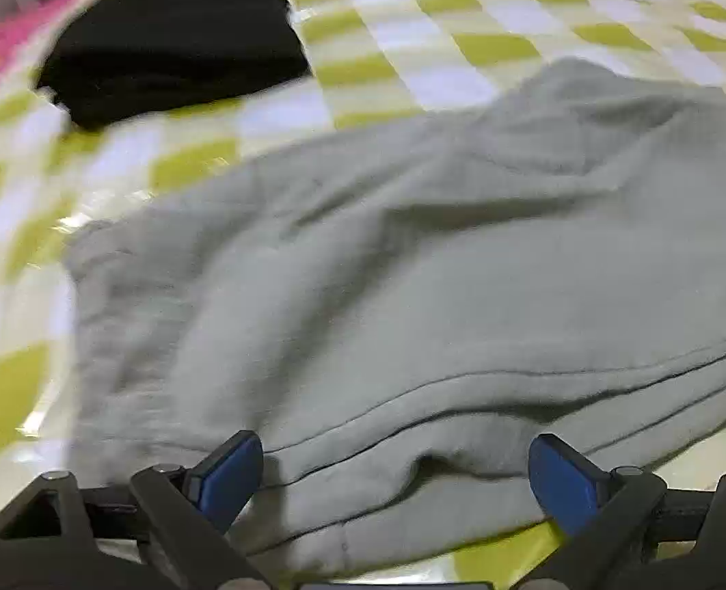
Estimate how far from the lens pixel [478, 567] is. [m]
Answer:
0.136 meters
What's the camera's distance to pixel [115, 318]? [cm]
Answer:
20.0 centimeters
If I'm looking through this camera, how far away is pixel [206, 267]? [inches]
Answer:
8.5 inches
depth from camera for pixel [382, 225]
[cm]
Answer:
19.5 centimeters
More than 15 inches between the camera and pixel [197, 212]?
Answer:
No
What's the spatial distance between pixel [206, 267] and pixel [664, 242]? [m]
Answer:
0.206 meters
